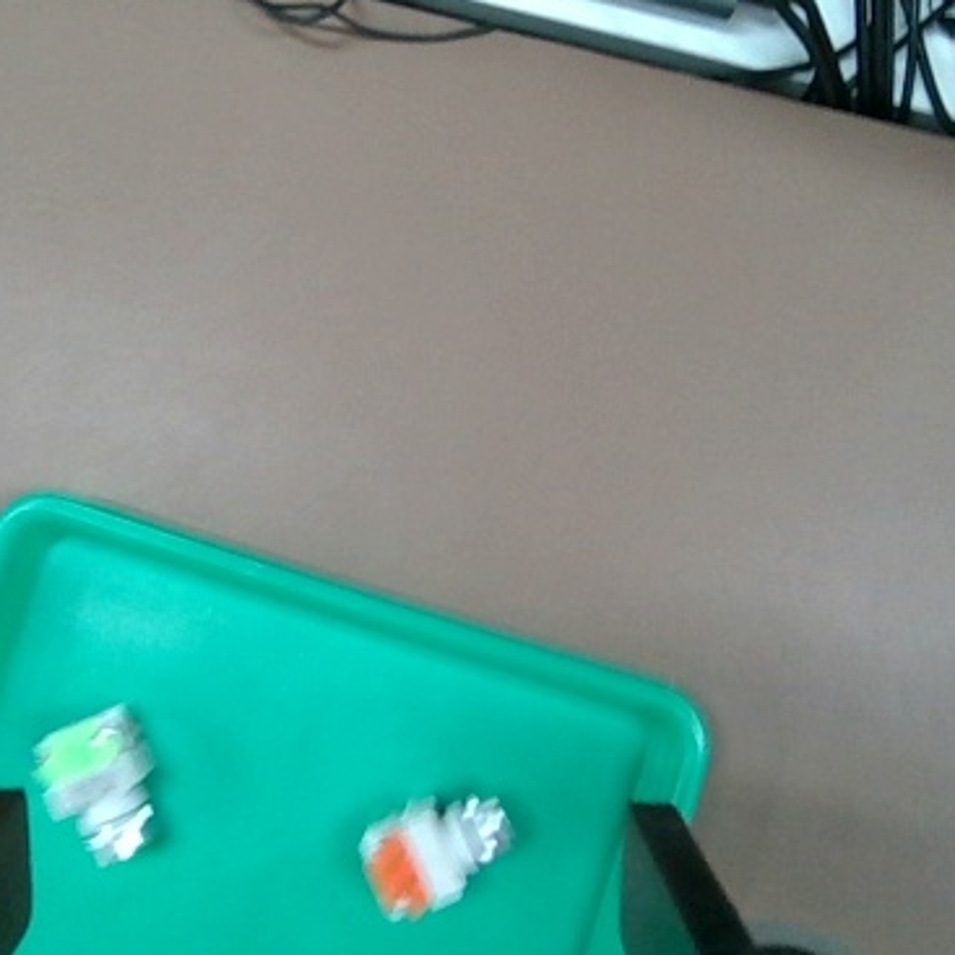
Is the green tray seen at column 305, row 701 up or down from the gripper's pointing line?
down
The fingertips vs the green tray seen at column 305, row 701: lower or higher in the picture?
lower
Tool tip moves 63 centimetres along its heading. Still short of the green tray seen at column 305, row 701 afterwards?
no
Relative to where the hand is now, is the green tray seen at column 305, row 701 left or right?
left
